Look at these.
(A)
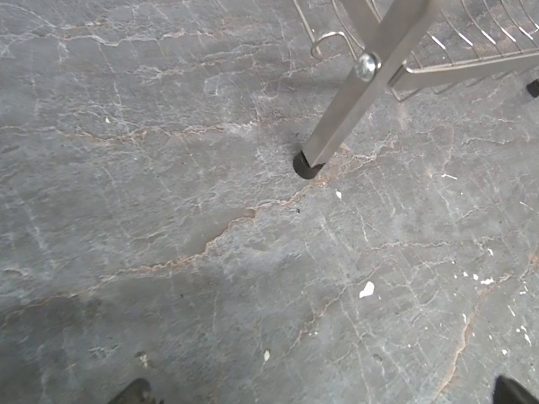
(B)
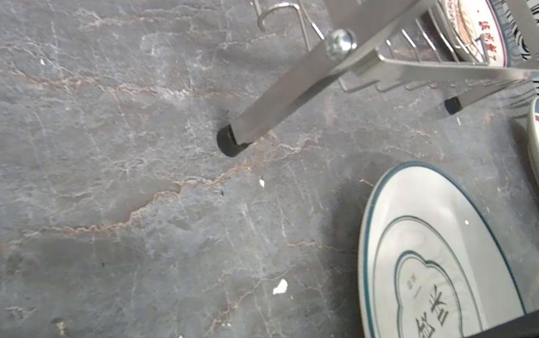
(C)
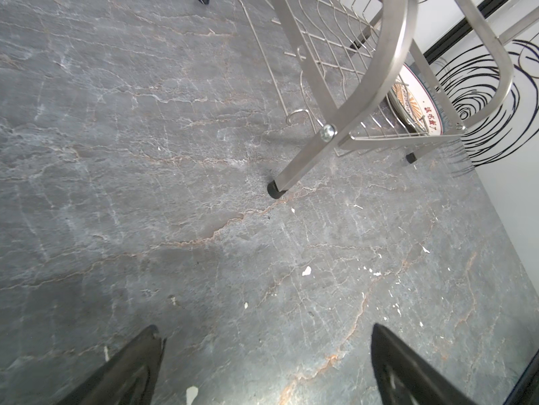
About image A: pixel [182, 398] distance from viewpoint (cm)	15.3
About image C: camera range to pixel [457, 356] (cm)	27.1
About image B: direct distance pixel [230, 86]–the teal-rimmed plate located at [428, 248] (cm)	19.3
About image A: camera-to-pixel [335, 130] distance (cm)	17.3
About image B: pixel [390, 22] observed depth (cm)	13.1
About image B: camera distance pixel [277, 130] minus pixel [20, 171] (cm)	10.9
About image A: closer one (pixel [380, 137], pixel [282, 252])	pixel [282, 252]
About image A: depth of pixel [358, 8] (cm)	15.0
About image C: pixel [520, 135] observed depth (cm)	57.1
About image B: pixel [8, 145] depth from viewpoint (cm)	12.3
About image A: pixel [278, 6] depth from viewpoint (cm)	25.5
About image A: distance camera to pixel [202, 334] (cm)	16.4
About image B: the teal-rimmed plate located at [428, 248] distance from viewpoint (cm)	30.1
